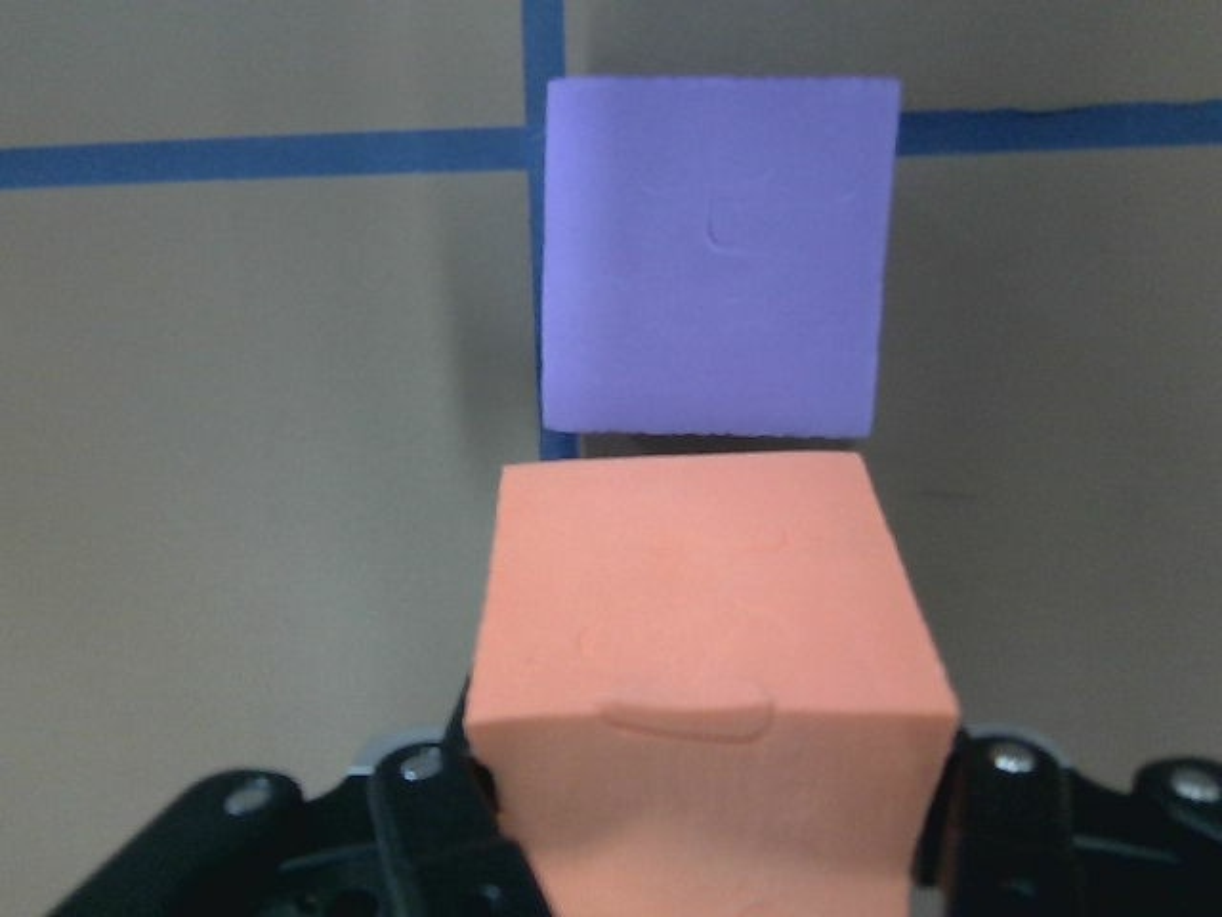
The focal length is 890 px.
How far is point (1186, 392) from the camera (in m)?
0.211
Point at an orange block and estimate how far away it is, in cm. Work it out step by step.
Position in the image: (715, 715)
Edge pixels: (472, 684), (946, 684)
Span in the image = 946 - 472 = 474 px
True span ≈ 6.0 cm
Depth = focal length · true span / span in the image = 890 · 6.0 / 474 = 11.3 cm
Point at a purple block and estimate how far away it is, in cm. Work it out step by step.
Position in the image: (715, 253)
Edge pixels: (715, 432), (723, 79)
Span in the image = √((723 - 715)² + (432 - 79)²) = 353 px
True span ≈ 5.9 cm
Depth = focal length · true span / span in the image = 890 · 5.9 / 353 = 14.9 cm
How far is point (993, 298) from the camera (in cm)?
21.0
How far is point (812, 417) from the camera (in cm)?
15.9
